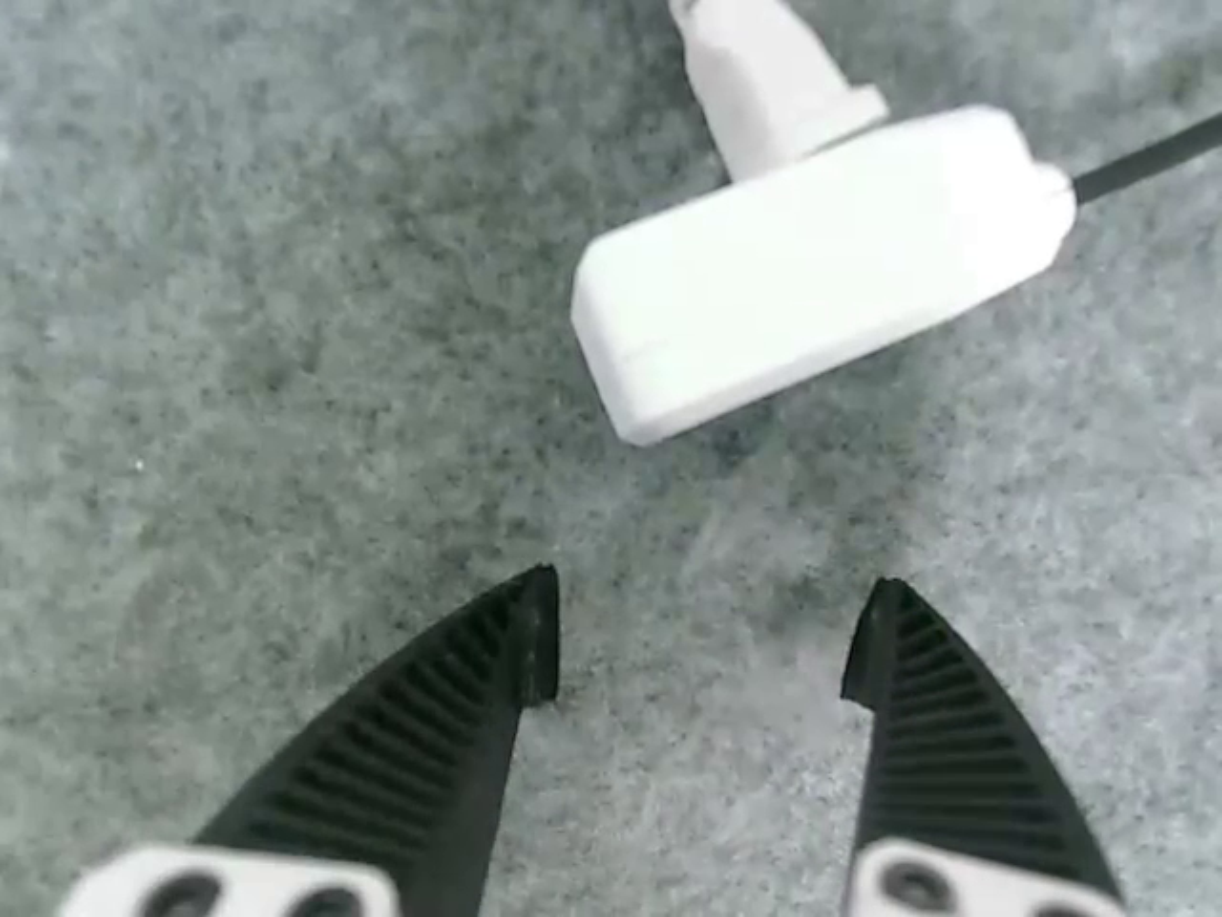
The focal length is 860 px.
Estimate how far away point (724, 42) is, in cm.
9.7
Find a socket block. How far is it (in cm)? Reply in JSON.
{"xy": [823, 268], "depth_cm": 8.6}
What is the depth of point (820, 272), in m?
0.086
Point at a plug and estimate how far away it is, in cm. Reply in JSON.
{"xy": [764, 79], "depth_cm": 9.5}
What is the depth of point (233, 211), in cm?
11.5
